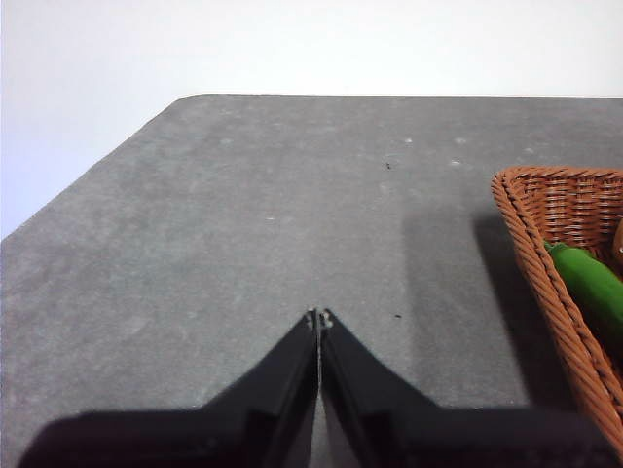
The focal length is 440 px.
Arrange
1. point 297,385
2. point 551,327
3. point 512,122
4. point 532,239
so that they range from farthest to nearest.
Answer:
1. point 512,122
2. point 532,239
3. point 551,327
4. point 297,385

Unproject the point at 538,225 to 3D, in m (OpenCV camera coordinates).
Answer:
(0.175, -0.007, 0.353)

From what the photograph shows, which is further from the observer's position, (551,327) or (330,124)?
(330,124)

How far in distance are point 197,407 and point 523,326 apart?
21.0 cm

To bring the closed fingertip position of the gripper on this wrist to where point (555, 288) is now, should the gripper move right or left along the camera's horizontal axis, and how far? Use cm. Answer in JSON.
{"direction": "right", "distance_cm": 12.2}

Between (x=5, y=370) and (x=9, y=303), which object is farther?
(x=9, y=303)

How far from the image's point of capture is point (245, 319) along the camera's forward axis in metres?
0.300

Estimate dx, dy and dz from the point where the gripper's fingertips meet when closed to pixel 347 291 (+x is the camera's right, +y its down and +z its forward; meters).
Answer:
(0.021, 0.015, 0.191)

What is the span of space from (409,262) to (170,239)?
0.203 m

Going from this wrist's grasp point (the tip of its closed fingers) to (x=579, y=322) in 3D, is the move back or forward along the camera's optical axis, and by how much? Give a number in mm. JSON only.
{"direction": "forward", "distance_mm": 73}

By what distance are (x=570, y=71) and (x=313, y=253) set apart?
0.583 m

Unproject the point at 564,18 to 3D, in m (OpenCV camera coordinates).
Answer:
(0.361, -0.318, 0.652)

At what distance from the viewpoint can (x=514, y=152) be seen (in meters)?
0.529

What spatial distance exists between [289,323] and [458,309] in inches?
4.59

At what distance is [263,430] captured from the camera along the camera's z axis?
6.3cm

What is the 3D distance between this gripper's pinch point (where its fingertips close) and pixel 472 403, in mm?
155

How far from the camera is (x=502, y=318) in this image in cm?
29.8

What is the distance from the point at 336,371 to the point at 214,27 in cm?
70.6

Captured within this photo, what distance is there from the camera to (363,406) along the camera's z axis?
0.258ft

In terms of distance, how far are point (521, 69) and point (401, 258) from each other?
506 mm

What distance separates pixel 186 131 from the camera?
2.019 ft

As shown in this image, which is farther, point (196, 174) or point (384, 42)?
point (384, 42)

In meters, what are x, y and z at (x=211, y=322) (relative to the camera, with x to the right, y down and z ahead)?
(-0.072, 0.059, 0.298)

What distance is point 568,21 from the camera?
0.654m

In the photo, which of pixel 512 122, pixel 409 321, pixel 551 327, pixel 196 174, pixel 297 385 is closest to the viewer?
pixel 297 385

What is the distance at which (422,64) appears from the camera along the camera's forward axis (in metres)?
0.699

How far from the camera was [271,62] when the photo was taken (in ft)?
2.324
